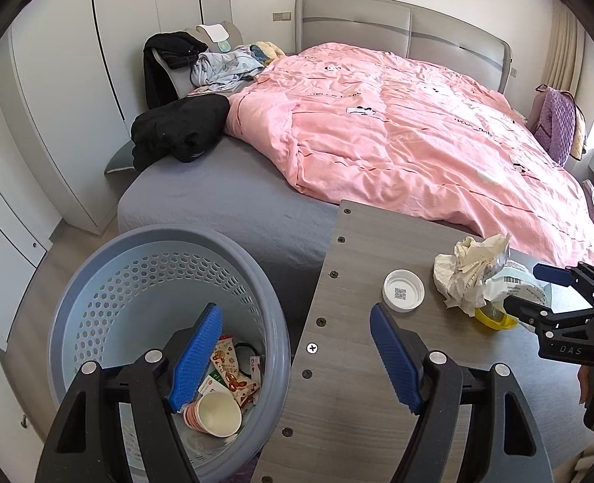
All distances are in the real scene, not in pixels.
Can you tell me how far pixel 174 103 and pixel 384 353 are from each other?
79.9 cm

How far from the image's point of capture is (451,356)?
0.169 metres

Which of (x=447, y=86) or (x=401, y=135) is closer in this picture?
(x=401, y=135)

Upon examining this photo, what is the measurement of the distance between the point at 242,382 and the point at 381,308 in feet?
1.060

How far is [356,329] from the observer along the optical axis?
192 mm

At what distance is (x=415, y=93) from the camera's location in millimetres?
838

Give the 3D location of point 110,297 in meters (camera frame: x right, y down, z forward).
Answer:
(-0.237, 0.068, 0.236)

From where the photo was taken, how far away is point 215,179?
0.531 m

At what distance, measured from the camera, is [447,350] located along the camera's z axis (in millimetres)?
172

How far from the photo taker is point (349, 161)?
50.9cm

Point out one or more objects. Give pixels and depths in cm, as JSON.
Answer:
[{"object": "paper cup", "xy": [216, 414], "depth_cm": 26.5}, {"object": "white lid", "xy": [403, 290], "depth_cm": 21.0}, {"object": "grey-blue perforated basket", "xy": [97, 265], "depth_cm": 21.1}, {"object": "grey sheet", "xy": [224, 202], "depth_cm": 48.6}, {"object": "wooden table", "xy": [354, 376], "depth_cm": 16.7}]

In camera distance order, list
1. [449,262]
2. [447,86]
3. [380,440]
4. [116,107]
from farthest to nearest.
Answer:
1. [447,86]
2. [116,107]
3. [449,262]
4. [380,440]

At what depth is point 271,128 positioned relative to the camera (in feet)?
1.648

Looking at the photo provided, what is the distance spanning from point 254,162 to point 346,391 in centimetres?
52.4

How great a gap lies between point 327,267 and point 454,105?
113.7 cm

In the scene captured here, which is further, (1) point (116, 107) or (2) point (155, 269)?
(1) point (116, 107)

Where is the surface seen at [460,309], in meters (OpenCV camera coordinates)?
(0.163, 0.066, 0.195)

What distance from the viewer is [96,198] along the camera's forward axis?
0.998m
